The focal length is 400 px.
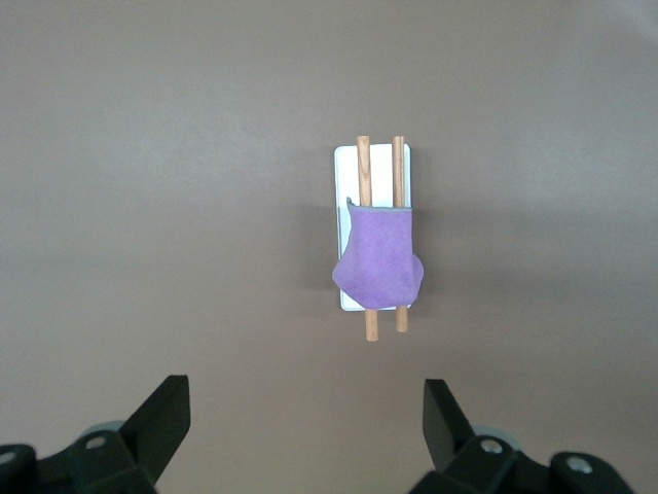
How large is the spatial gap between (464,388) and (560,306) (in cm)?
19.3

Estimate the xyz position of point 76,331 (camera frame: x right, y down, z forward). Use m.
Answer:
(-0.410, 0.129, 0.633)

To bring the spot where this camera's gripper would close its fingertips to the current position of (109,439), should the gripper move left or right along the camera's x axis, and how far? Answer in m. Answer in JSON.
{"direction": "left", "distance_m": 0.050}

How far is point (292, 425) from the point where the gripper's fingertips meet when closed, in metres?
0.533

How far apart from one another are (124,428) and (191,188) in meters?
0.518

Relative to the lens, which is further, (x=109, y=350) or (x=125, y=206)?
(x=109, y=350)

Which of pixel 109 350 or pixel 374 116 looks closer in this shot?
pixel 374 116

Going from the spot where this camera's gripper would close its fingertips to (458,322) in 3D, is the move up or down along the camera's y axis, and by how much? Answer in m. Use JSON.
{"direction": "down", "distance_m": 0.047}

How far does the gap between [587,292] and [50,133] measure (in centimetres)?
83.4

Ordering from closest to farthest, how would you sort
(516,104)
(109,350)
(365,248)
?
(365,248), (516,104), (109,350)

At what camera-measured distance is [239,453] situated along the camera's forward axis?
65.8cm

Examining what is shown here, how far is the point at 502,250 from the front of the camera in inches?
23.15

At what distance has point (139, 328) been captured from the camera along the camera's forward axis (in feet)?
2.064

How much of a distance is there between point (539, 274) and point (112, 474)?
0.617 m

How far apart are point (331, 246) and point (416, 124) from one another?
0.214 metres

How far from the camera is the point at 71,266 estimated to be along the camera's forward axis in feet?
2.022

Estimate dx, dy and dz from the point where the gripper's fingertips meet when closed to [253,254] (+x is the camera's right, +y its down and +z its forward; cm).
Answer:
(-10.9, -5.7, 43.9)

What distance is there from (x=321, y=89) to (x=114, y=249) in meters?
0.394

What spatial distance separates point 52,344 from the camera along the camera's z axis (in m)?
0.638

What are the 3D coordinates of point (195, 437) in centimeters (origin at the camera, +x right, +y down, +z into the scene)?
(-22.6, 30.9, 65.6)

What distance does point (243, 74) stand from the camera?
56.2cm

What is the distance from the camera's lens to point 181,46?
0.559 meters

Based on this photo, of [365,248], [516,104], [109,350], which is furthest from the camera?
[109,350]

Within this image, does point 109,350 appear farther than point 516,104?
Yes

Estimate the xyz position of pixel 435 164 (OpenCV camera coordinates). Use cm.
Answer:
(14.8, -12.5, 57.2)

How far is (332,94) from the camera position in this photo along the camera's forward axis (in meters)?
0.562

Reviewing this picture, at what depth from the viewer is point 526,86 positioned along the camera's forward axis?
1.805ft
